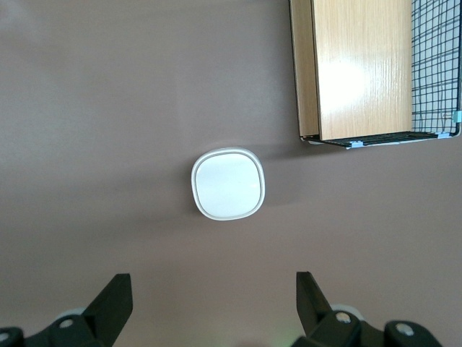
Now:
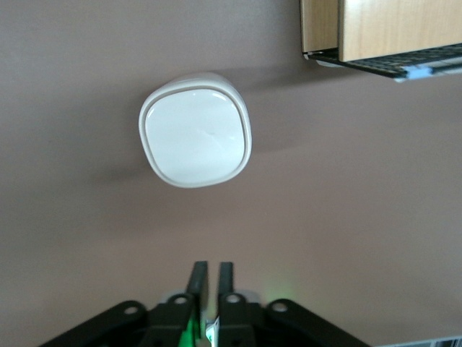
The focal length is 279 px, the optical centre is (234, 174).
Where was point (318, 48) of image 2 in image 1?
[310, 134]
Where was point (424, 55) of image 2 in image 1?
[370, 138]
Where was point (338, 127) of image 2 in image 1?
[328, 189]
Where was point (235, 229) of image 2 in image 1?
[248, 271]
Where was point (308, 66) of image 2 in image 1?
[304, 145]
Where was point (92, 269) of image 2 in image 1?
hidden
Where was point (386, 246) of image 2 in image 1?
[378, 295]
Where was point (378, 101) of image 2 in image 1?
[356, 171]
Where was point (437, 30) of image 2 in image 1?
[376, 125]
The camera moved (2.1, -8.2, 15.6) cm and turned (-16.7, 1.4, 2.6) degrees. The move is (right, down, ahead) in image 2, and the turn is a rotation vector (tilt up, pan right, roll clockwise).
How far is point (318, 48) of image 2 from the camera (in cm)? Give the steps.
Same point in image 1: (310, 134)
Lens distortion: small
Corrected for the turn = (310, 134) rotated by (16.7, -1.4, -2.6) degrees = (305, 42)
Parallax in x = 305 - 318 = -13 px
Pixels from centre = 305 - 234 = 71 px
Depth = (focal length * move right - pixels from centre * move ahead) / parallax = (279 * 2.1 - 71 * 15.6) / (-13) = (585.9 - 1107.6) / (-13) = -521.7 / (-13) = 40.1 cm
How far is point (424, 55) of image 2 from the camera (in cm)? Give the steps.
Same point in image 1: (370, 138)
Lens distortion: small
Corrected for the turn = (370, 138) rotated by (16.7, -1.4, -2.6) degrees = (369, 44)
Parallax in x = 369 - 424 = -55 px
Pixels from centre = 369 - 234 = 135 px
Depth = (focal length * move right - pixels from centre * move ahead) / parallax = (279 * 2.1 - 135 * 15.6) / (-55) = (585.9 - 2106) / (-55) = -1520.1 / (-55) = 27.6 cm
